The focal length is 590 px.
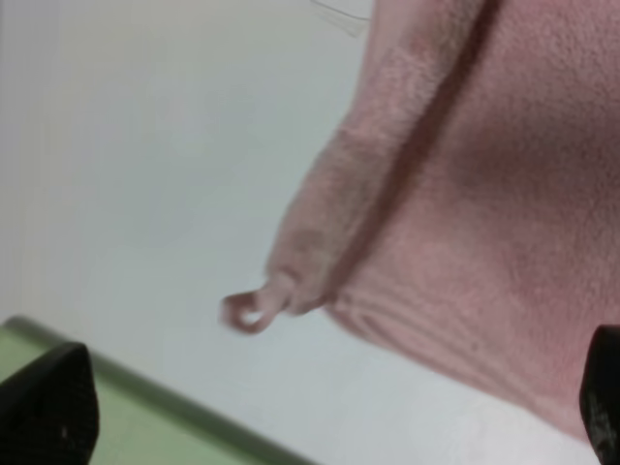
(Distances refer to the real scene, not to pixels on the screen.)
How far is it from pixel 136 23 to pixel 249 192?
0.341ft

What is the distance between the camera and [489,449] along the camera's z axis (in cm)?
21.5

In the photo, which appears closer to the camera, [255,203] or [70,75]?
[255,203]

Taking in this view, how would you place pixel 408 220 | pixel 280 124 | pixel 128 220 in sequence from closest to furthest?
pixel 408 220 < pixel 280 124 < pixel 128 220

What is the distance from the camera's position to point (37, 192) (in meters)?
0.337

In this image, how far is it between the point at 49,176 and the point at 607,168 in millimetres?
280

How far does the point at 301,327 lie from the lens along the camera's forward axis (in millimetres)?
252

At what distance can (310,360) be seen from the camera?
0.825ft

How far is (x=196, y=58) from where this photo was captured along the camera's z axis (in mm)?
270

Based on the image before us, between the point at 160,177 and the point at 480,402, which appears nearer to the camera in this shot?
the point at 480,402

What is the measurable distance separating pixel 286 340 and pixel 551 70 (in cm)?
14.9

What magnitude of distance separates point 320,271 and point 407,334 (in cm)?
4.7

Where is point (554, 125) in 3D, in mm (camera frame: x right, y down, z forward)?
(74, -31, 179)

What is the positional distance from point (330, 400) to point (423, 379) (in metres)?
0.044

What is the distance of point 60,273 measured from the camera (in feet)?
1.091

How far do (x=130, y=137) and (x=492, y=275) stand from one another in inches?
7.52

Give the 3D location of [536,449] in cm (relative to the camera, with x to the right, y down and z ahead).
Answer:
(7.9, 7.7, 20.7)

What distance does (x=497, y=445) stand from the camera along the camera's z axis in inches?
8.42

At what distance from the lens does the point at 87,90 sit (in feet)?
1.013

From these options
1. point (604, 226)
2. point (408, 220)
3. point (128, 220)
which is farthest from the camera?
point (128, 220)

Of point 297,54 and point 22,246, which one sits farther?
point 22,246

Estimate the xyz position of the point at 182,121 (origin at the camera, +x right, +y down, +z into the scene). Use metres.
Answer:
(-0.059, -0.051, 0.277)

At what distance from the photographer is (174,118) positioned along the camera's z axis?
0.917 ft
